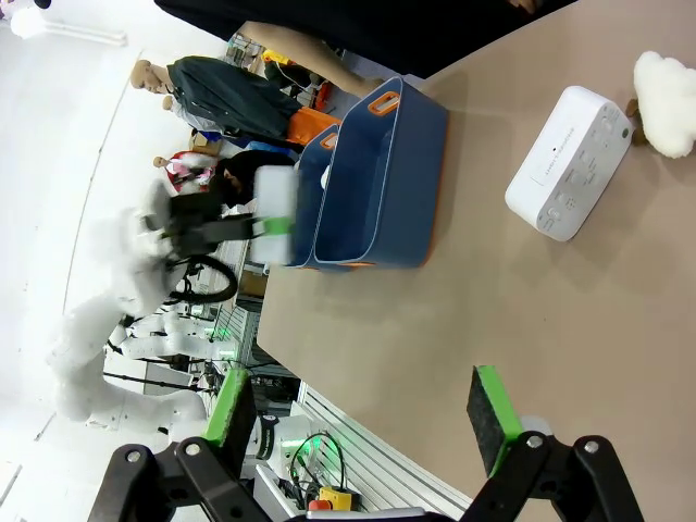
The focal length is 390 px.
Prompt: What's nearer the camera in this picture, point <286, 454> or point <607, 274>?
Response: point <607, 274>

Prompt: which one closer to camera, point <363, 270> or point <150, 276>?
Response: point <150, 276>

Prompt: Estimate how far from the lens point <183, 37> is. [centimeters]
Response: 371.0cm

Prompt: In the actual world, point <363, 270> is how far from point <607, 274> (centimeters)?
Response: 44.5cm

Prompt: Give the depth of point <207, 41> relative to the camera. [centimeters]
Response: 385.7cm

Prompt: What's the straight distance from point <286, 454> over to point <207, 41> (centimeters)?
Response: 450.3cm

Prompt: Compute the depth of point <23, 189> in camera coordinates. [centimeters]
Response: 331.8cm

Prompt: Using depth, how far is point <150, 276> from point <23, 189> (centimeters)?
Response: 447.7cm

